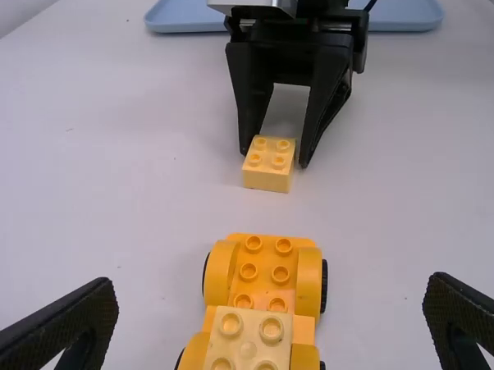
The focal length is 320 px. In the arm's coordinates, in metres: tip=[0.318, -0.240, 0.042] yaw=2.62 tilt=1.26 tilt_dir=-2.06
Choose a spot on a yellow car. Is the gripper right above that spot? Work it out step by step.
Yellow car: at (271, 272)
Spot straight below the gripper: (282, 340)
Error right in the picture ~ -0.006 m
Error up in the picture ~ 0.036 m
Picture right, in the arm's axes = (cos(yaw), sin(yaw)) = (cos(2.62), sin(2.62)) = (-0.867, 0.498)
Picture up, in the arm's axes = (-sin(yaw), cos(yaw)) = (-0.498, -0.867)
Move = error right * picture right + error up * picture up = -0.006 * (-0.867, 0.498) + 0.036 * (-0.498, -0.867) = (-0.013, -0.034) m
Goal = tip + move = (0.318, -0.240) + (-0.013, -0.034) = (0.305, -0.274) m
Length of the move = sqrt((-0.013)**2 + (-0.034)**2) = 0.036 m
Lined up (within 0.02 m)? 0.036 >= 0.02, so no
